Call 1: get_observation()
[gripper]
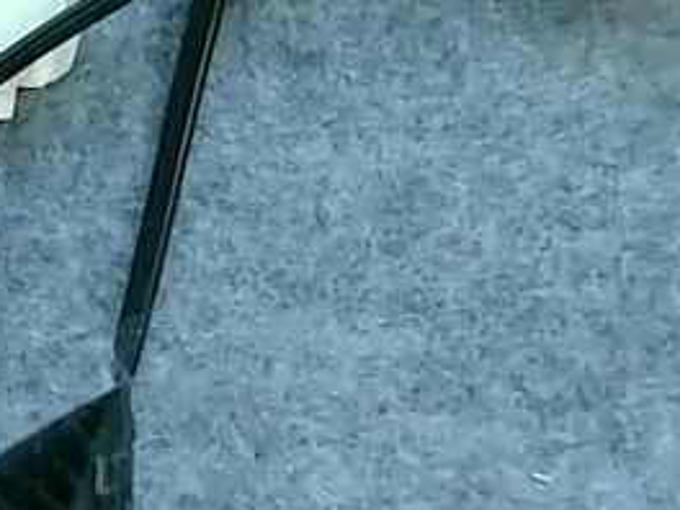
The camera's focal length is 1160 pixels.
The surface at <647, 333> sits 19.9 cm from the camera.
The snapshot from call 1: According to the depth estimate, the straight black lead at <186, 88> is 18.5 cm from the camera.
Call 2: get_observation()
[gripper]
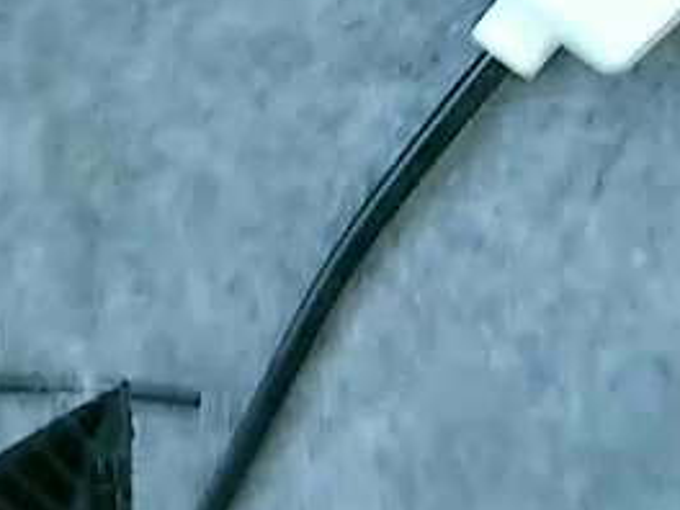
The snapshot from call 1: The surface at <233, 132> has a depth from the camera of 19.1 cm.
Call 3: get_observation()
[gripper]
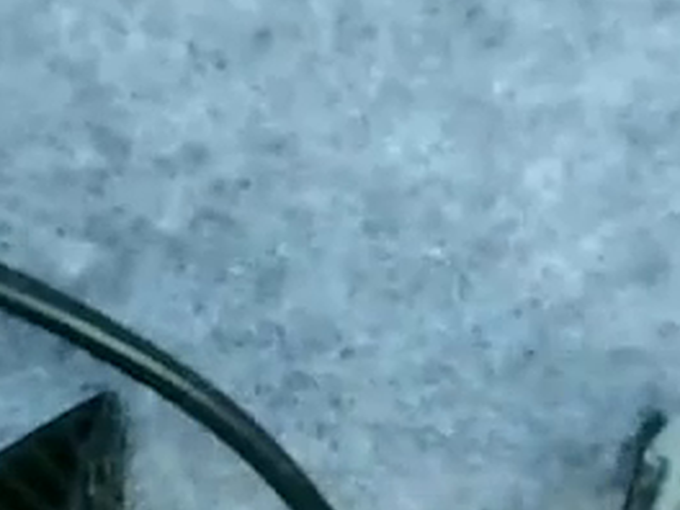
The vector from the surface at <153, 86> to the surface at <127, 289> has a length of 1.9 cm.
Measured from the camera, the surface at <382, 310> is 10.9 cm away.
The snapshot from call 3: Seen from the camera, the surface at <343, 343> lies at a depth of 10.9 cm.
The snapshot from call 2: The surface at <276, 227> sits 19.6 cm from the camera.
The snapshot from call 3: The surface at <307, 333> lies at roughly 10.8 cm from the camera.
